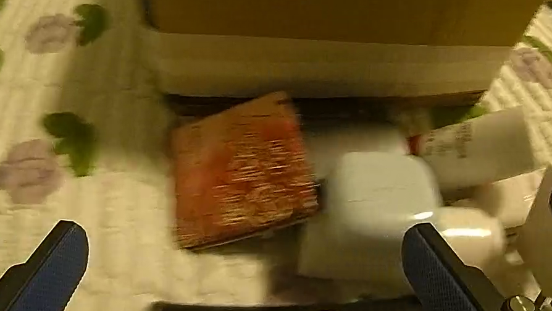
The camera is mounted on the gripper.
If I exchange the positions of the white tube and the red-brown packet located at <241, 169>, which way does the red-brown packet located at <241, 169> travel in this photo, right or left?
A) right B) left
=> A
In which direction, right or left, would the white tube travel across the frame if it were brought toward the middle?
A) left B) right
=> A
